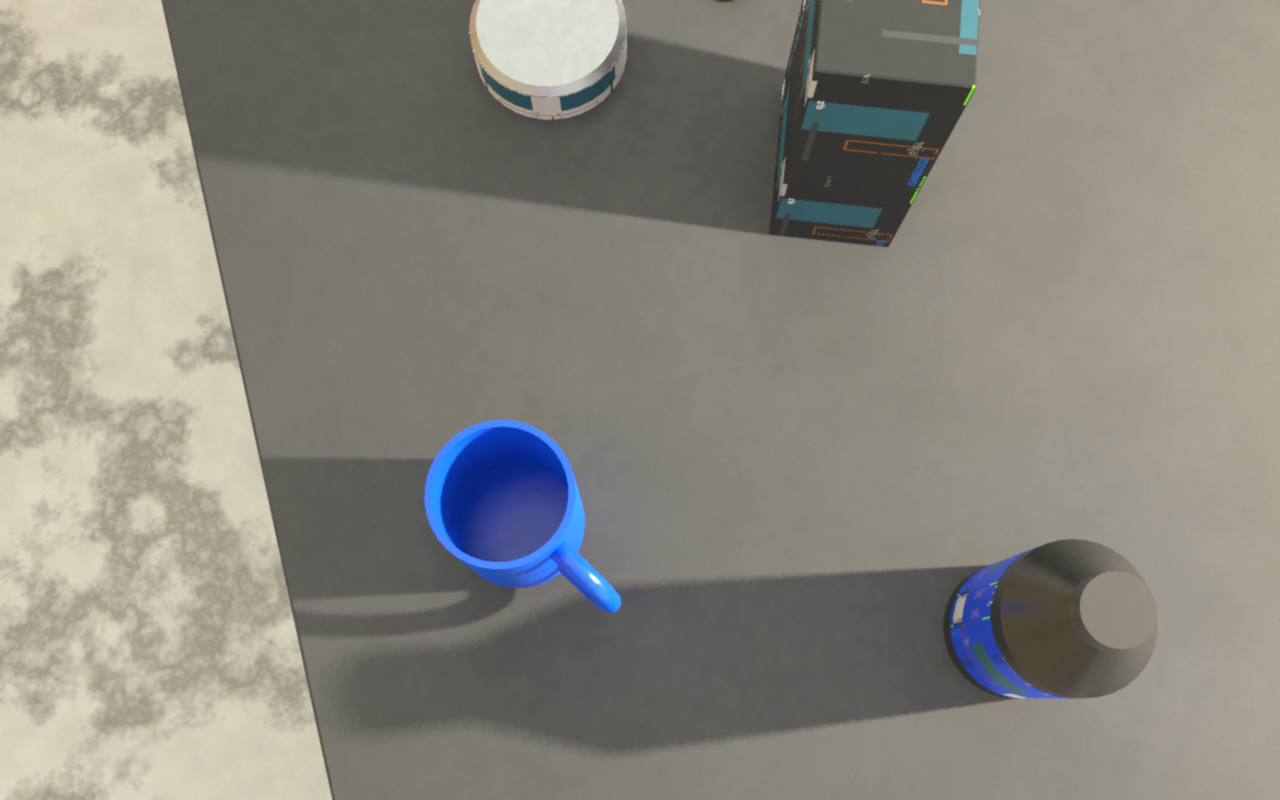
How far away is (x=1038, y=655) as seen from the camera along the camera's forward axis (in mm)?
506

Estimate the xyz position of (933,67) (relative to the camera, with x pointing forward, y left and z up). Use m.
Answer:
(0.493, -0.118, 0.134)

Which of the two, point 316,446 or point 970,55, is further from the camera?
point 316,446

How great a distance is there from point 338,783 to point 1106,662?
36.1 centimetres

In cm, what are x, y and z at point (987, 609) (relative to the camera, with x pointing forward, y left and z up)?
(53.9, -15.3, -9.2)

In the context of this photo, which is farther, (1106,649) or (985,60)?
(985,60)

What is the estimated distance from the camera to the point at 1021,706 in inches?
23.91

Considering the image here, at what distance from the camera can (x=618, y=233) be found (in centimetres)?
66.7

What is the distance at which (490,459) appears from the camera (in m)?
0.606

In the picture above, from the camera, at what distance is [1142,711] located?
0.607 meters

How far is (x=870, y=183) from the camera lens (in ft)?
1.931

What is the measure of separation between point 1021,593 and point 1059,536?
127mm

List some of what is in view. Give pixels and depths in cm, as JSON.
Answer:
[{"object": "bottle", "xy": [1052, 623], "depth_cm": 49.8}, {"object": "can", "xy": [549, 53], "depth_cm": 65.4}]

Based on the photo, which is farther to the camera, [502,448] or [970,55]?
[502,448]

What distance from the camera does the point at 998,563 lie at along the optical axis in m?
0.574

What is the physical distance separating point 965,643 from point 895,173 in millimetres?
224

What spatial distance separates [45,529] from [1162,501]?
3.774ft

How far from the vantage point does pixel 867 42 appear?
1.625ft
